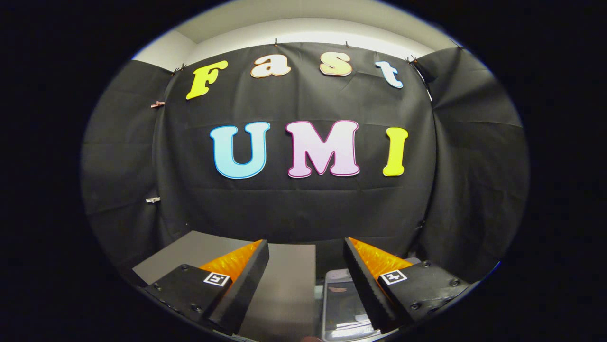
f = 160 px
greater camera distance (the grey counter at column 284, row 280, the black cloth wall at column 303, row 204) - the black cloth wall
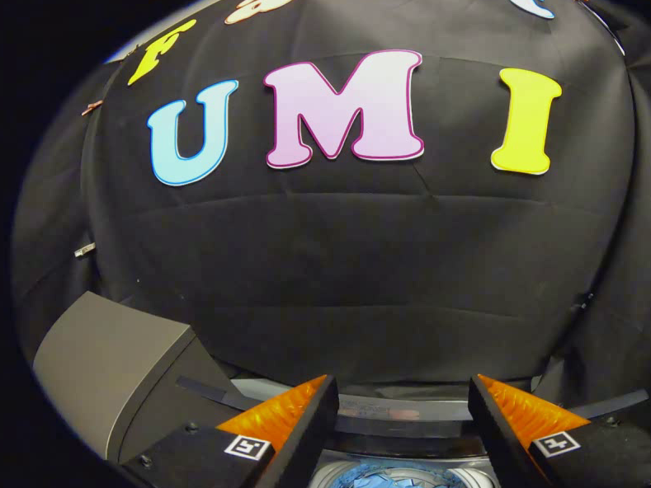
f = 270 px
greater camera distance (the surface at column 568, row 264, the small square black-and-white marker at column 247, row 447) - the surface at column 568, row 264
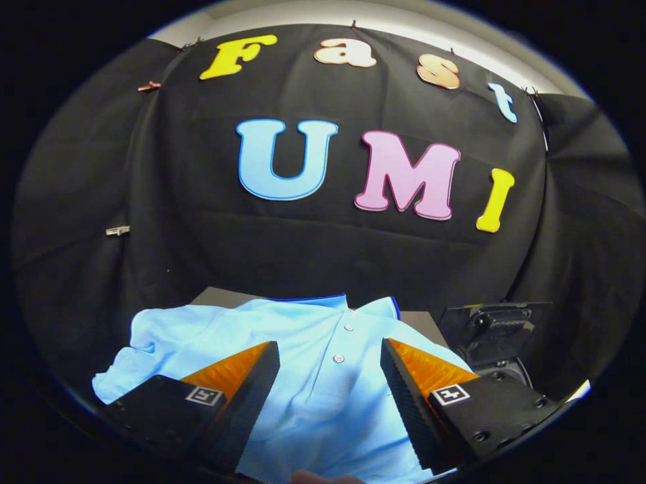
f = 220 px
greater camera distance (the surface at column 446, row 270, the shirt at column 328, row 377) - the surface at column 446, row 270
